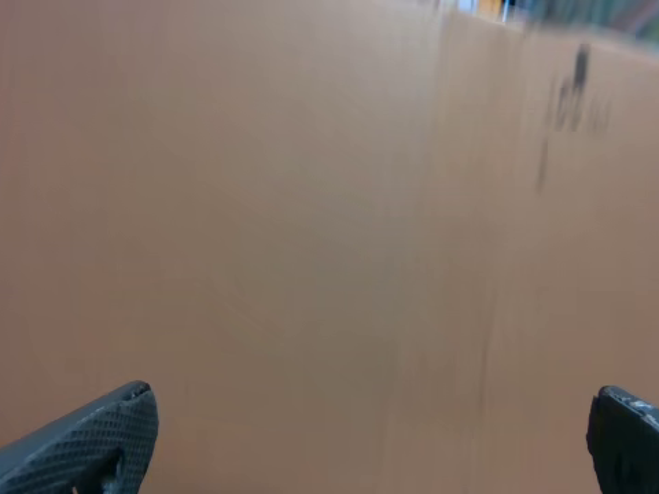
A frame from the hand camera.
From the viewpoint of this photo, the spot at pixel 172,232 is 24.5in away.
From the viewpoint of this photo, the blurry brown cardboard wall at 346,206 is 25.0in away.
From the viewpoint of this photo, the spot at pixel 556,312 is 26.1in away.
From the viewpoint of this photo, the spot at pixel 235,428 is 24.9in away.
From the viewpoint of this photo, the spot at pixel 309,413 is 25.1in away.
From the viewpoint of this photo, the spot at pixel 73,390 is 24.4in away.
